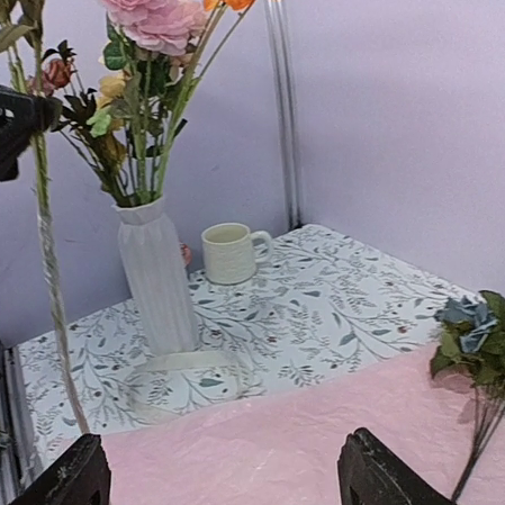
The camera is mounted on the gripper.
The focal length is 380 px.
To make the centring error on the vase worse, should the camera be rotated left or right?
Right

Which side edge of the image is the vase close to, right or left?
Left

